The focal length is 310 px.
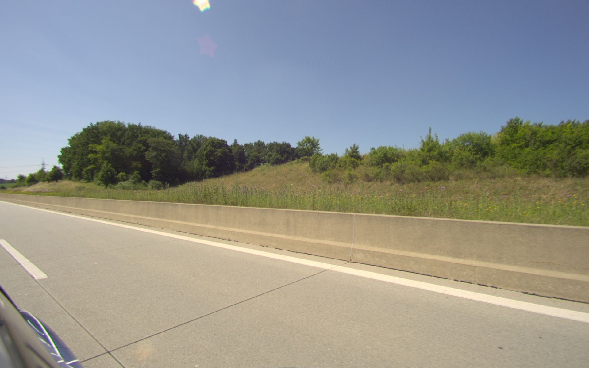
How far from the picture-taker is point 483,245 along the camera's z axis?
4.61 meters

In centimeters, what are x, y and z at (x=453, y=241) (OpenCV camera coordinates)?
(259, 90, 485)

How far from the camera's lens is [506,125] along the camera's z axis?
3166 centimetres

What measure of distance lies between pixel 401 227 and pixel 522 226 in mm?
1753

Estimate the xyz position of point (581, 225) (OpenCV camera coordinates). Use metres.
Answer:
(3.84, 0.54, 4.04)

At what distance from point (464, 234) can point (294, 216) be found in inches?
138

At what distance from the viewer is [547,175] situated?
85.1 feet

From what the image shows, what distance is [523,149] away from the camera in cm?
2957

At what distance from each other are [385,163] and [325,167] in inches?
343

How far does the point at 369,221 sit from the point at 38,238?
9.84m

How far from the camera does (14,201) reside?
34.5m

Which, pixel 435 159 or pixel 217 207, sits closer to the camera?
pixel 217 207

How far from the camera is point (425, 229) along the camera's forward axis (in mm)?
5179

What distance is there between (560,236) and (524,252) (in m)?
0.46

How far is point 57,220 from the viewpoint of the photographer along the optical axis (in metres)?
15.0

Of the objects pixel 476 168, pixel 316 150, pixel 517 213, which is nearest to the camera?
pixel 517 213

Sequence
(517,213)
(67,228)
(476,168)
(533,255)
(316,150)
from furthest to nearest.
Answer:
(316,150), (476,168), (67,228), (517,213), (533,255)

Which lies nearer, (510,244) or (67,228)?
(510,244)

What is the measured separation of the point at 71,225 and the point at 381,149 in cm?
3390

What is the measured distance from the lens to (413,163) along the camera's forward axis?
1431 inches

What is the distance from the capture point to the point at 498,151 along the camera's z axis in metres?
31.5

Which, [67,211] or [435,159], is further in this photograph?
[435,159]

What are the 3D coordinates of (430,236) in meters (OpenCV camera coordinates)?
(2.35, 0.87, 5.12)
